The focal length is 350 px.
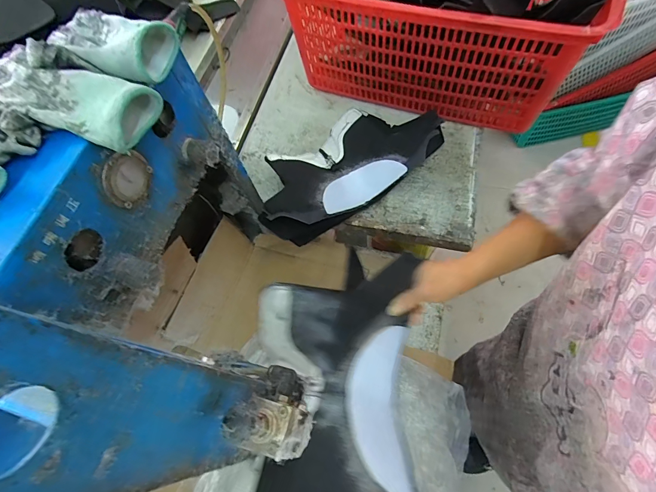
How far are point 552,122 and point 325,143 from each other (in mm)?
1172

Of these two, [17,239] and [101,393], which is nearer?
[101,393]

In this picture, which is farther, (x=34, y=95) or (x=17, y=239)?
(x=34, y=95)

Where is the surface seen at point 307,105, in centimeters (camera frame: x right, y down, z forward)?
(-4.7, -32.8, 81.5)

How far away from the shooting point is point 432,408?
0.585 metres

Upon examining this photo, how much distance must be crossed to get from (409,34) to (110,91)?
1.628 ft

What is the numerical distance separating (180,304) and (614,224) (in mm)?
581

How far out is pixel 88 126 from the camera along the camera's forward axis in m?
0.307

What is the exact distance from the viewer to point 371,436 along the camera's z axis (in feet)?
1.298

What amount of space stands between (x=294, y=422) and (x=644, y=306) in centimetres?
24.2

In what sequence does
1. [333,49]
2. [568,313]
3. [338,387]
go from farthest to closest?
[333,49] > [338,387] > [568,313]

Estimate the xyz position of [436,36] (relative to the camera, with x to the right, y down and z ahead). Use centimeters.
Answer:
(18.0, -34.8, 58.0)

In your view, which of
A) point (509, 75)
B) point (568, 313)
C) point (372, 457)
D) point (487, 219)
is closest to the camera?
point (568, 313)

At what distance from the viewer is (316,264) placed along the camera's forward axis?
735 millimetres

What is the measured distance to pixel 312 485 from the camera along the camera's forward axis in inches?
13.86

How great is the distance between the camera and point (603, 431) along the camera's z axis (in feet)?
0.820

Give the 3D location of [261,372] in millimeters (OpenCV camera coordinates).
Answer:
(-58, 111, 308)

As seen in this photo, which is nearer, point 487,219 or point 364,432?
point 364,432

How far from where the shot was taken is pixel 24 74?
0.310 metres

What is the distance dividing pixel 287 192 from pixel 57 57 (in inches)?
13.57

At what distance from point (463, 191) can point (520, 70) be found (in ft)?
0.717

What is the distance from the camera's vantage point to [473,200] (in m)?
0.664

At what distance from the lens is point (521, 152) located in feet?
5.113
